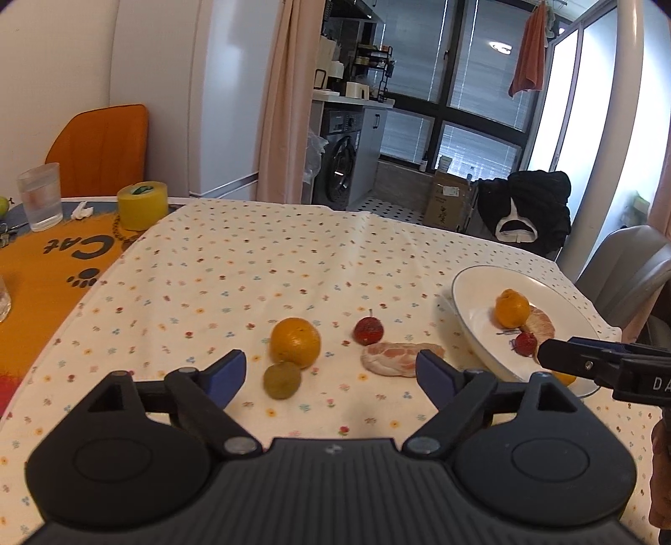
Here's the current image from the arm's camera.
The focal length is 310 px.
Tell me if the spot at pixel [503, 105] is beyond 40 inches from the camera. yes
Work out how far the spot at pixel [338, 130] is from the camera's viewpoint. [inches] 64.6 inches
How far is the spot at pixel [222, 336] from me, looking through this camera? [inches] 9.9 inches
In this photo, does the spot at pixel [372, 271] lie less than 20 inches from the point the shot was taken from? yes
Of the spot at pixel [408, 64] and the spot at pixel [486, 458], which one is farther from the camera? the spot at pixel [408, 64]
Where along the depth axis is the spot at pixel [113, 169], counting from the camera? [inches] 30.2 inches
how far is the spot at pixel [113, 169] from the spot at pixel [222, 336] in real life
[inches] 35.0 inches
